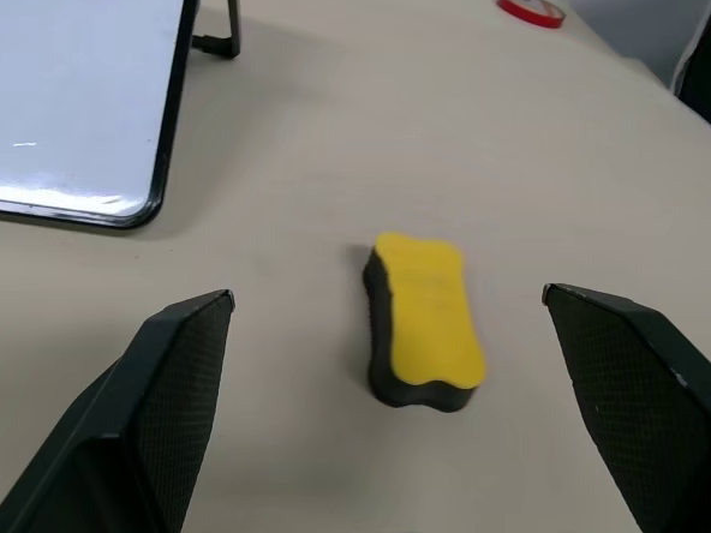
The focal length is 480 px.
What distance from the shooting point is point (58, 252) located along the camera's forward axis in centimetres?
16.2

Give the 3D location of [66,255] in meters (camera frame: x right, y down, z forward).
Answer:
(-0.102, -0.004, 0.163)

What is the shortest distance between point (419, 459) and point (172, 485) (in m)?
0.099

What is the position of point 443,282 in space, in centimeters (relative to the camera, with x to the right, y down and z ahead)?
(3.3, 0.6, 17.8)

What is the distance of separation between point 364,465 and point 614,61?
547mm

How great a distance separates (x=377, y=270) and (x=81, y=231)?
0.364 ft

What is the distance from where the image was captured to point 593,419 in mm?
87

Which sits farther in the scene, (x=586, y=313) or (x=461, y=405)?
(x=461, y=405)

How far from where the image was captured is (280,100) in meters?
0.263

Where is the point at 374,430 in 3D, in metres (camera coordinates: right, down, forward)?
(0.006, 0.053, 0.153)

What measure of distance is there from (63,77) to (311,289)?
0.121m

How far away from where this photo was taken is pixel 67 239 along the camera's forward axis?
0.546ft

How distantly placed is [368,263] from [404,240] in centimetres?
1.7

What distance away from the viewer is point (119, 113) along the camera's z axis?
17.1 centimetres

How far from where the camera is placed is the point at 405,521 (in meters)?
0.136

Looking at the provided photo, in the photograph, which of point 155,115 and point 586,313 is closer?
point 586,313

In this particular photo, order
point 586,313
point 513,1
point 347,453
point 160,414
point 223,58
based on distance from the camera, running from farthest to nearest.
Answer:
point 513,1 → point 223,58 → point 347,453 → point 586,313 → point 160,414

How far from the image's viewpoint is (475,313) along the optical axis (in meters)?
0.196

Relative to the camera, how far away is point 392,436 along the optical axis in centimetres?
15.3

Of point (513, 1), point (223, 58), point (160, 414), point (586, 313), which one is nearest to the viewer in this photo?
point (160, 414)

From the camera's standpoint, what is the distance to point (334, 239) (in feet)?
0.675

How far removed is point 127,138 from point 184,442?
136mm
